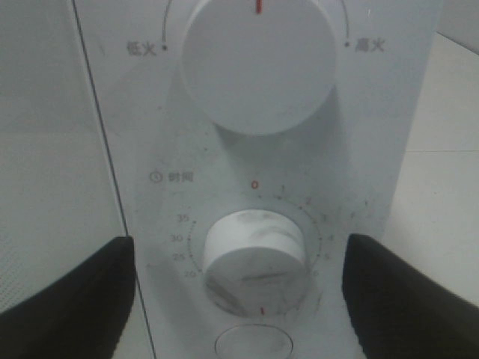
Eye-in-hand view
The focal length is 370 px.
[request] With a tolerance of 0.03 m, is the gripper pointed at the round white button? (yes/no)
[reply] No
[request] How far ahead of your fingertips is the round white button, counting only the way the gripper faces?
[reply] 0.029 m.
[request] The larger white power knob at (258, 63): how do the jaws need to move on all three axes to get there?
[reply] 0.004 m right, 0.063 m up and 0.013 m back from the fingertips.
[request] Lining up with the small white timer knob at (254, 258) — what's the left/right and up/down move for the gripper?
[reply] 0.005 m right and 0.002 m up, then it's aligned.
